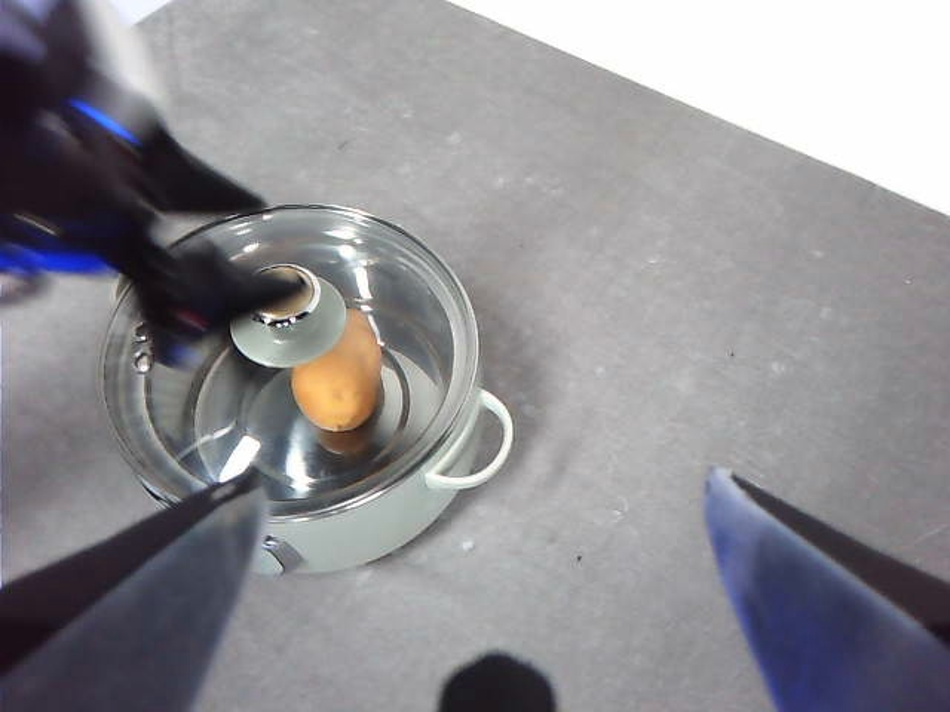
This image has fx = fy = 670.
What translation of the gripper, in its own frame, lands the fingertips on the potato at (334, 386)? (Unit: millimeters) Measured from the fingertips in the gripper's frame, the potato at (334, 386) lies 107 millimeters to the left, 120 millimeters down and 317 millimeters forward.
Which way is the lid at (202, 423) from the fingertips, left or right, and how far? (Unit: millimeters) 215 millimeters to the left to line up with the lid at (202, 423).
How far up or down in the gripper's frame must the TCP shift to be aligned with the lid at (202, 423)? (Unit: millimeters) In the gripper's frame, the vertical correction needed to align with the lid at (202, 423) is 162 millimeters down.
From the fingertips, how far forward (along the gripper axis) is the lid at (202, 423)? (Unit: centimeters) Still 34.2 centimeters.
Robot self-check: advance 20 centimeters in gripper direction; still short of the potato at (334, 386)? Yes
